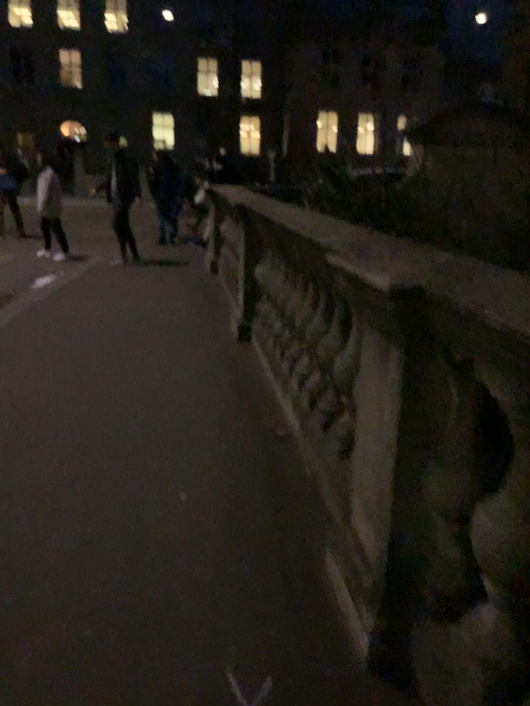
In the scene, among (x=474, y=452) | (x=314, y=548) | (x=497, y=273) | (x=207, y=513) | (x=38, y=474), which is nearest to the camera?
(x=497, y=273)

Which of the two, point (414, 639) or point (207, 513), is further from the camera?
point (207, 513)

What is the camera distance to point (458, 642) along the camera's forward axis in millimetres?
1429

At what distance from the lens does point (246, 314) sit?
4.61 metres

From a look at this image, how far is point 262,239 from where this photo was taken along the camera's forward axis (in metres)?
4.09

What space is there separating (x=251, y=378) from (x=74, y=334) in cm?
178

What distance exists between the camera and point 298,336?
3.19m

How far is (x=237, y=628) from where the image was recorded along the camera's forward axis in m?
1.75

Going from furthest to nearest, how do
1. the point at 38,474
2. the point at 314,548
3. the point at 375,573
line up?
the point at 38,474 → the point at 314,548 → the point at 375,573

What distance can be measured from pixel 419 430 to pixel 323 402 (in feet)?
3.87

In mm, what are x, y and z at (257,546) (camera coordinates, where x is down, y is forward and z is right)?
(730, 2148, -26)

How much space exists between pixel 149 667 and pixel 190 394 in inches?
81.3

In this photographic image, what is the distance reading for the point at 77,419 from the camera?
321 cm

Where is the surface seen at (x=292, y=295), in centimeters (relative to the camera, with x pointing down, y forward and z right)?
(-29, 340, 17)

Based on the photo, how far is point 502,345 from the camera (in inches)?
42.9

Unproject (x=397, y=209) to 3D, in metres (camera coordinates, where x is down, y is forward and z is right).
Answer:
(-0.81, 3.52, 0.80)

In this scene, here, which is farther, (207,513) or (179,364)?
(179,364)

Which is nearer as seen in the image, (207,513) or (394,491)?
(394,491)

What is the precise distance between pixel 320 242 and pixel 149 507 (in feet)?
4.10

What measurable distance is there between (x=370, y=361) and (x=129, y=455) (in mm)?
1443

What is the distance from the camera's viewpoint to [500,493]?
1263mm

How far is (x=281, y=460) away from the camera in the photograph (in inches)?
110

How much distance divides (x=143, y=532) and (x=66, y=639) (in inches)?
21.8
